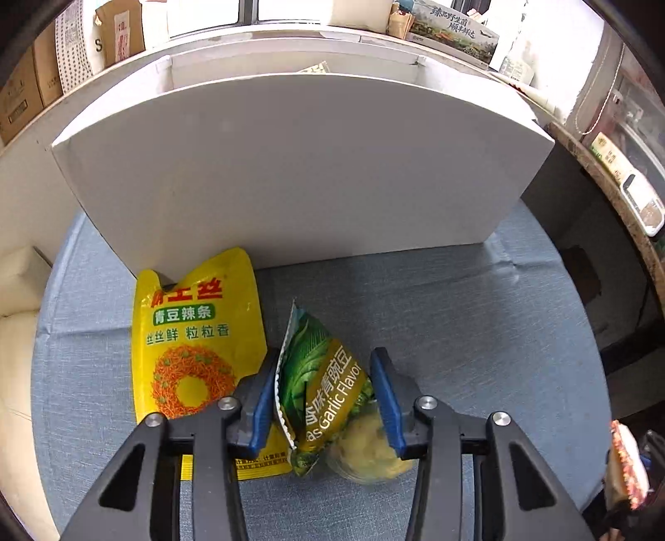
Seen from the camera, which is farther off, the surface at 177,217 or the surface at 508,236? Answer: The surface at 508,236 is farther.
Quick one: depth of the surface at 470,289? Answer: Somewhere near 17.6 cm.
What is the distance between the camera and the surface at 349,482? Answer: That's 10.7 cm.
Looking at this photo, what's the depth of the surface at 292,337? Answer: 10.8 cm.
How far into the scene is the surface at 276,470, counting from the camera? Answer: Depth: 10.6 cm.
